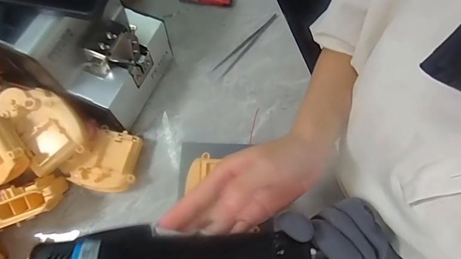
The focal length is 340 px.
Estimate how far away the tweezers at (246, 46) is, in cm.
47.1
